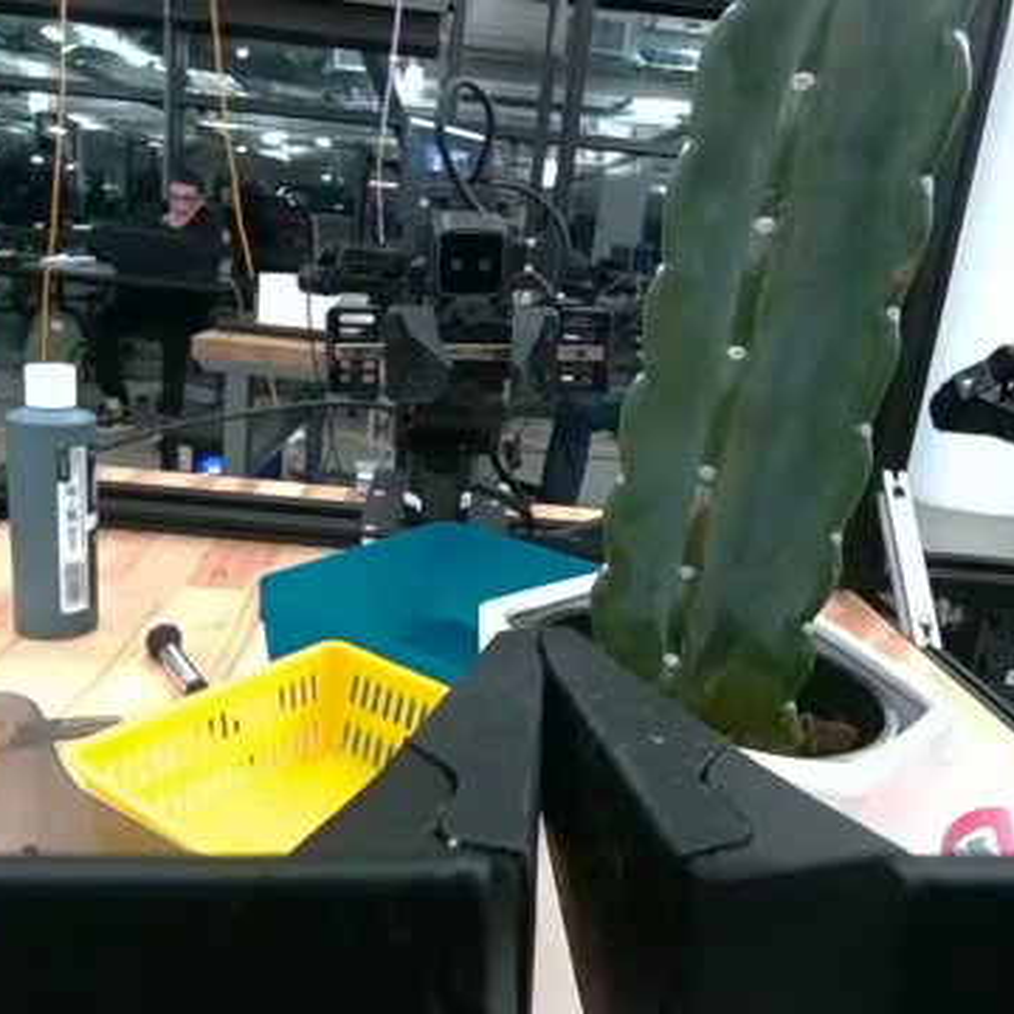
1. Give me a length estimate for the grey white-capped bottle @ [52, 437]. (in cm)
16.4 centimeters.
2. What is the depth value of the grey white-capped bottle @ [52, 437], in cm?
53.0 centimeters.
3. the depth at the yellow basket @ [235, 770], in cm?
41.1 centimeters.
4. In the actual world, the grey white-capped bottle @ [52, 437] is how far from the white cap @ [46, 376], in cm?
3.7 centimeters.
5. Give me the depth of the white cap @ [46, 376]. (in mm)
533 millimeters.
